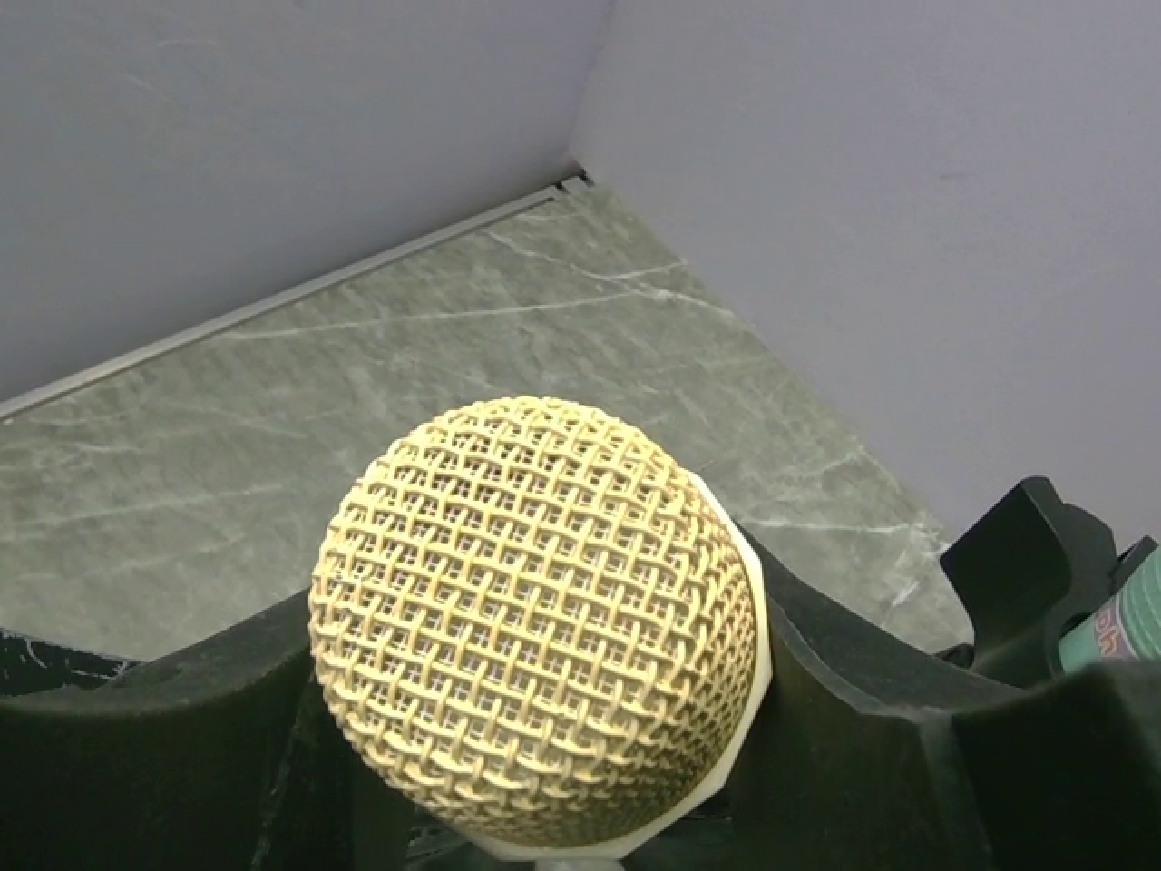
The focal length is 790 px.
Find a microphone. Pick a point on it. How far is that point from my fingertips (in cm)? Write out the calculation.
Where the fingertips would meet: at (575, 531), depth ≈ 14.9 cm
Microphone: at (541, 608), depth ≈ 7.5 cm
Forward = object depth - fingertip depth = 7.5 - 14.9 = -7.4 cm
Right of the fingertips ≈ 0.0 cm
Down from the fingertips ≈ -0.2 cm
Distance = √(forward² + right² + down²) = √((-7.4)² + 0.0² + (-0.2)²) = 7.4 cm
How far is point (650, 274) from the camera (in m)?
0.69
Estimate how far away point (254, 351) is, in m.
0.56
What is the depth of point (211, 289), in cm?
58.1
